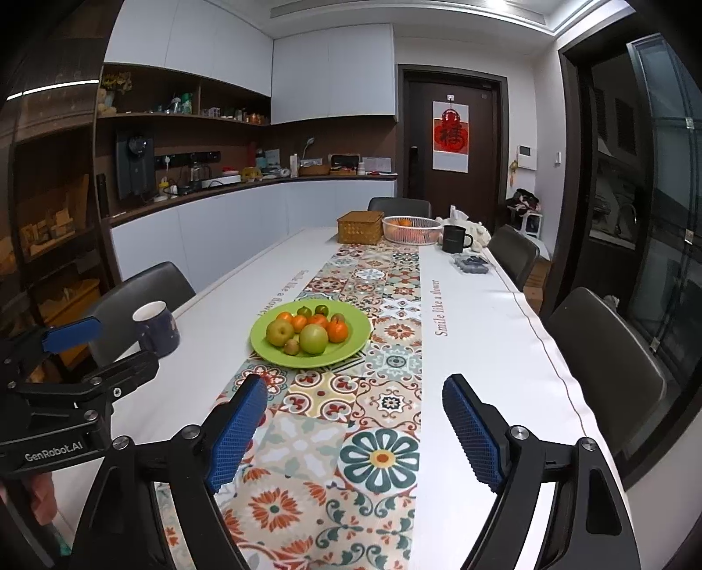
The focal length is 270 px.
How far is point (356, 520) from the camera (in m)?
0.205
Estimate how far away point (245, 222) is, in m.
1.605
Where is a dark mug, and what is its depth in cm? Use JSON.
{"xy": [157, 331], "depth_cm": 39.9}
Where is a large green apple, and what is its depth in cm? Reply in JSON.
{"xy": [313, 337], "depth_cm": 42.7}
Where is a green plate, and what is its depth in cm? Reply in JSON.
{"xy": [359, 325], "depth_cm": 50.0}
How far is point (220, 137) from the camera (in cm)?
166.6
